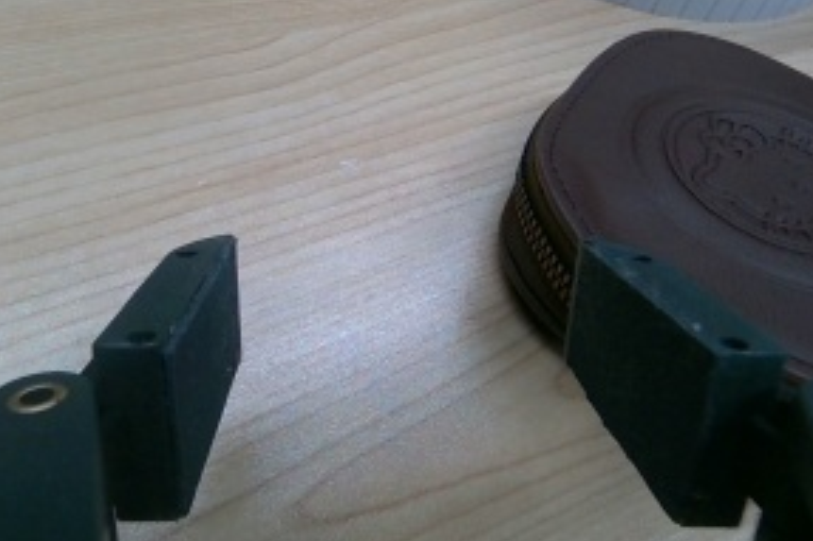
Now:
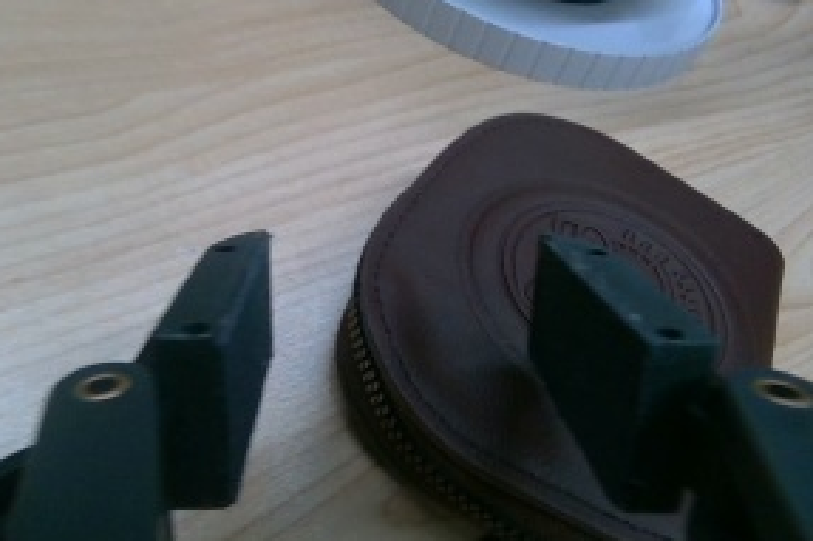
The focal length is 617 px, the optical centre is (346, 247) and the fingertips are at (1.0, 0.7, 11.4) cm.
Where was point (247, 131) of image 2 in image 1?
[391, 62]
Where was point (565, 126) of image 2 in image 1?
[705, 40]
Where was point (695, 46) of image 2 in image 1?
out of view
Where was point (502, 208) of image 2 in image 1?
[657, 108]
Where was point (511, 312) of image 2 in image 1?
[687, 202]
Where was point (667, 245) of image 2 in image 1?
out of view
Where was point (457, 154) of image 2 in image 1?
[598, 72]
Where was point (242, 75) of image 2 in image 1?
[379, 14]
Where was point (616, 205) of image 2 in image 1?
[770, 106]
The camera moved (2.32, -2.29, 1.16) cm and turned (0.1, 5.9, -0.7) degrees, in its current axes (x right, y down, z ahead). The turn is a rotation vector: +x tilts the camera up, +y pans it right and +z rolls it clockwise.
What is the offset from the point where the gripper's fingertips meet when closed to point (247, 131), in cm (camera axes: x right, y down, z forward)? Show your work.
In image 1: (391, 62)
Lens distortion: small
Corrected for the turn = (391, 62) rotated by (-0.1, -5.9, 0.7) degrees = (330, 64)
Disparity in x = 330 - 247 = 83 px
Pixels from centre = 330 - 346 = -16 px
Depth = (focal length * move right - pixels from centre * move ahead) / disparity = (617 * 2.32 - (-16) * 1.16) / 83 = (1431.44 - (-18.56)) / 83 = 1450 / 83 = 17.5 cm
Right of the camera = (x - centre x) * depth / focal length = (247 - 346) * 17.5 / 617 = -2.8 cm
Down from the camera = (y - centre y) * depth / focal length = (131 - 247) * 17.5 / 617 = -3.3 cm
Offset = (right, down, depth) - fingertips = (-2.8, -3.3, 17.5) - (1.0, 0.7, 11.4) = (-3.8, -4.0, 6.1) cm
Between the fingers? no
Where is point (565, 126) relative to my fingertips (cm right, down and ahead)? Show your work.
In image 1: (705, 40)
Lens distortion: small
Corrected for the turn = (705, 40) rotated by (-0.1, -5.9, 0.7) degrees = (627, 56)
Disparity in y = 56 - 126 = -70 px
Pixels from centre = 56 - 247 = -191 px
Depth = (focal length * move down - pixels from centre * move ahead) / disparity = (617 * (-2.29) - (-191) * 1.16) / (-70) = (-1412.93 - (-221.56)) / (-70) = -1191.37 / (-70) = 17.0 cm
Right of the camera = (x - centre x) * depth / focal length = (565 - 346) * 17.0 / 617 = 6.0 cm
Down from the camera = (y - centre y) * depth / focal length = (126 - 247) * 17.0 / 617 = -3.3 cm
Offset = (right, down, depth) - fingertips = (6.0, -3.3, 17.0) - (1.0, 0.7, 11.4) = (5.0, -4.0, 5.6) cm
Between the fingers? no
